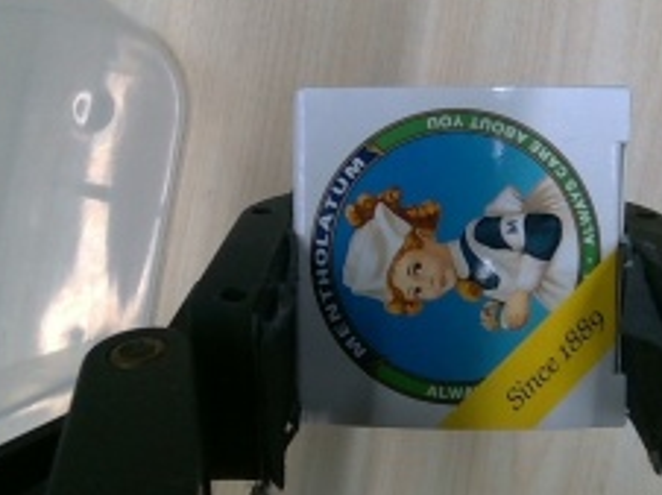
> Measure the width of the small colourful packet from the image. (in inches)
roughly 2 in
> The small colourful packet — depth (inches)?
roughly 3 in
